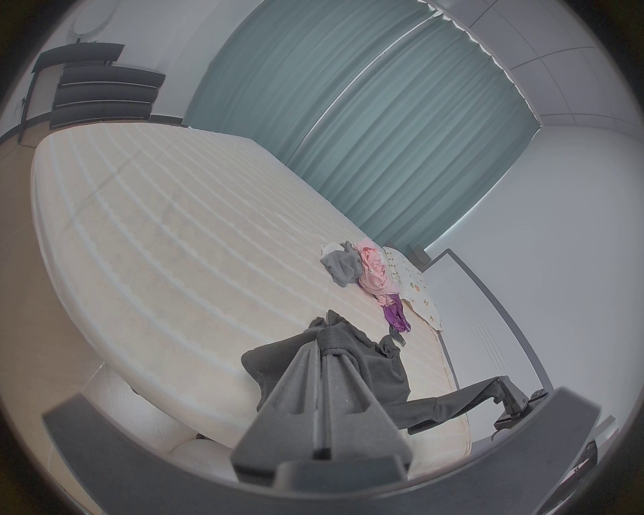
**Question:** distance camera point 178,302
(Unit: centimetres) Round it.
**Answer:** Around 24 cm.

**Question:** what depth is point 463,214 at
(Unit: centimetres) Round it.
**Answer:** Around 151 cm.

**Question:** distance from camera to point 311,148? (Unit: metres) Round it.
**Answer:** Around 1.49 m.

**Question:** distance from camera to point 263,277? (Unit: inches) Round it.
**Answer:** Around 16 in.

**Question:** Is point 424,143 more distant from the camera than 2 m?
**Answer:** No.

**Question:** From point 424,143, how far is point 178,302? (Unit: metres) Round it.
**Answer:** Around 1.95 m.

